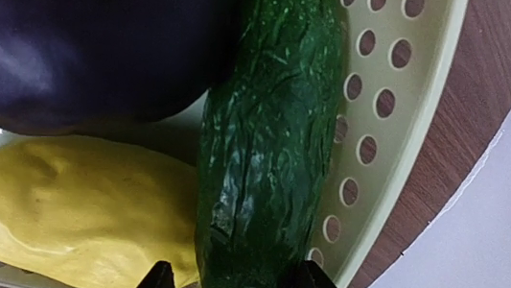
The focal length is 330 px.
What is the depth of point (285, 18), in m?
0.08
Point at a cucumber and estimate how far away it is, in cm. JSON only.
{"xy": [268, 123], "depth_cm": 8.1}
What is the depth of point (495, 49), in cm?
18.9
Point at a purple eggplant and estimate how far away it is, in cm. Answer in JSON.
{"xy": [108, 24], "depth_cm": 6.2}
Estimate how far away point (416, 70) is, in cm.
7.7
